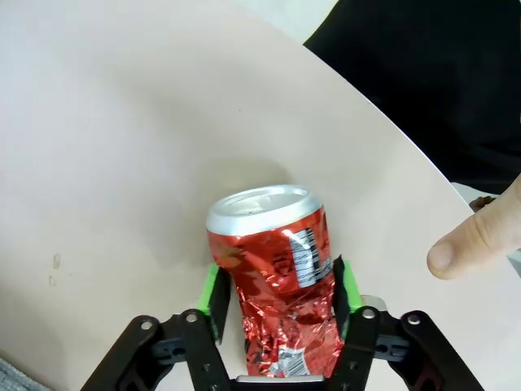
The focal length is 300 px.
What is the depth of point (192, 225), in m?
0.15
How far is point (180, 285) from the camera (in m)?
0.15
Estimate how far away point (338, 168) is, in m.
0.16
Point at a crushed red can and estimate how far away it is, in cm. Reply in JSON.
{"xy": [269, 238], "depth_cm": 11.1}
